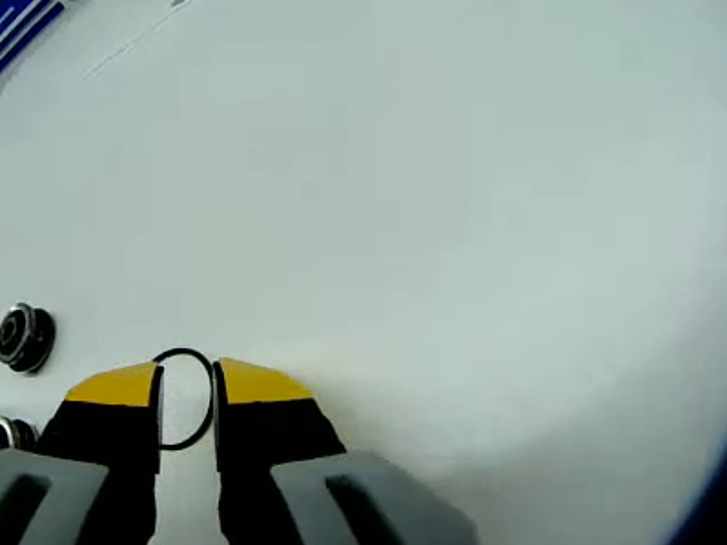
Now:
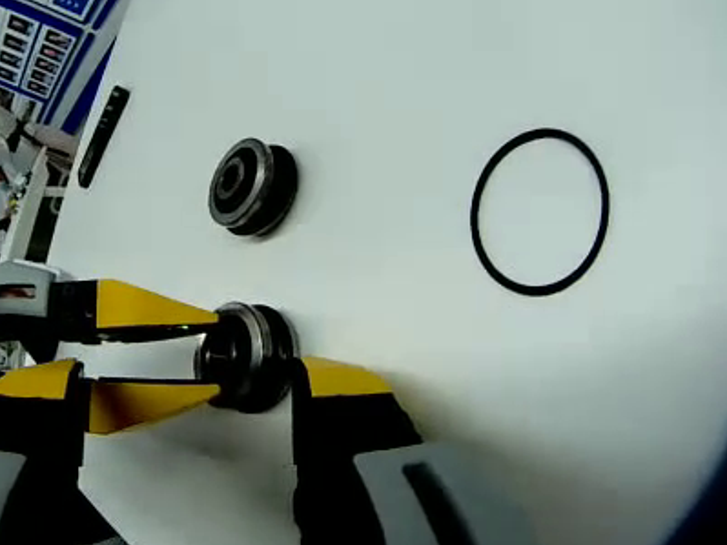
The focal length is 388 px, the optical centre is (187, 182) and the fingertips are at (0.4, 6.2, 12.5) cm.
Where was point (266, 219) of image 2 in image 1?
[30, 363]
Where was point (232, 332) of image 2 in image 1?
out of view
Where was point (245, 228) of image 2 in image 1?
[16, 367]
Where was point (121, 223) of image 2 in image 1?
out of view
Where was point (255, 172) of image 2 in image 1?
[23, 330]
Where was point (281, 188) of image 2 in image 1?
[39, 345]
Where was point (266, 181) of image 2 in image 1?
[29, 339]
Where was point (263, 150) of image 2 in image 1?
[30, 315]
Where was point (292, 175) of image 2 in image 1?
[49, 334]
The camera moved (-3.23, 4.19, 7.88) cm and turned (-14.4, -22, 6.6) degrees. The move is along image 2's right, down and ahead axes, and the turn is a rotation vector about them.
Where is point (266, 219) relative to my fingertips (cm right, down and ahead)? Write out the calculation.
Same point in image 1: (30, 363)
Lens distortion: too large to triangulate
Estimated depth ~ 15.9 cm
Right of the camera = (x - centre x) * depth / focal length = (266 - 187) * 15.9 / 388 = 3.2 cm
Down from the camera = (y - centre y) * depth / focal length = (219 - 182) * 15.9 / 388 = 1.5 cm
From the fingertips = (right, down, depth) - fingertips = (3.2, 1.5, 15.9) - (0.4, 6.2, 12.5) = (2.8, -4.7, 3.4) cm
Between the fingers? no
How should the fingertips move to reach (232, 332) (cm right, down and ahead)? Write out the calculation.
Same point in image 1: out of view, so can't triangulate
Estimated depth ~ 13.1 cm
Right of the camera ~ 1.6 cm
Down from the camera ~ 5.4 cm
From the fingertips = (right, down, depth) - fingertips = (1.6, 5.4, 13.1) - (0.4, 6.2, 12.5) = (1.2, -0.8, 0.6) cm
Between the fingers? maybe
